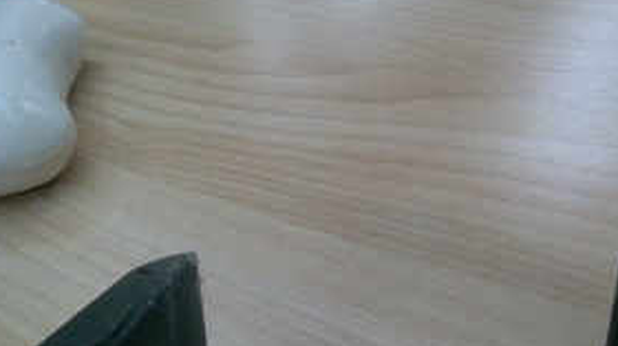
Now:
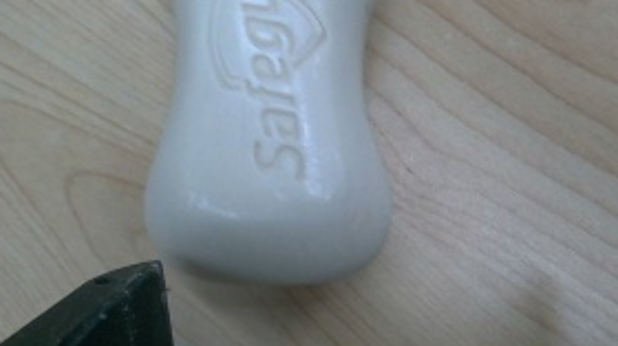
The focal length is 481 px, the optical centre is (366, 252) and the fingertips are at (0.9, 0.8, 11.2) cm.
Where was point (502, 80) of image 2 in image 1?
[180, 88]
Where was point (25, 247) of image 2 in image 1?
out of view
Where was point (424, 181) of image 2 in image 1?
[126, 142]
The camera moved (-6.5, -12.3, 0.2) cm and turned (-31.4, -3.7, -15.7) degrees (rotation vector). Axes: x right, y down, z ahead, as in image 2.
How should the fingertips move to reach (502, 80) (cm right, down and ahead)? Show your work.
Same point in image 1: (180, 88)
Lens distortion: small
Without the rotation = (180, 88) rotated by (31.4, 3.7, 15.7) degrees = (253, -388)
Parallax in y = -388 - 80 = -468 px
Pixels from centre = -388 - 252 = -640 px
Depth = (focal length × move down - pixels from centre × move ahead) / parallax = (481 × (-12.3) - (-640) × 0.2) / (-468) = (-5916.3 - (-128)) / (-468) = -5788.3 / (-468) = 12.4 cm
Right of the camera = (x - centre x) × depth / focal length = (502 - 366) × 12.4 / 481 = 3.5 cm
Down from the camera = (y - centre y) × depth / focal length = (80 - 252) × 12.4 / 481 = -4.4 cm
From the fingertips = (right, down, depth) - fingertips = (3.5, -4.4, 12.4) - (0.9, 0.8, 11.2) = (2.6, -5.2, 1.2) cm
Is that point where the fingertips would close? no
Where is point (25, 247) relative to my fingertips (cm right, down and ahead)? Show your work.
Same point in image 1: out of view, so can't triangulate
Depth by eye ≈ 11.9 cm
Right of the camera = (x - centre x) × depth / focal length = (25 - 366) × 11.9 / 481 = -8.4 cm
Down from the camera = (y - centre y) × depth / focal length = (247 - 252) × 11.9 / 481 = -0.1 cm
From the fingertips = (right, down, depth) - fingertips = (-8.4, -0.1, 11.9) - (0.9, 0.8, 11.2) = (-9.3, -0.9, 0.7) cm
Is that point where the fingertips would close? no
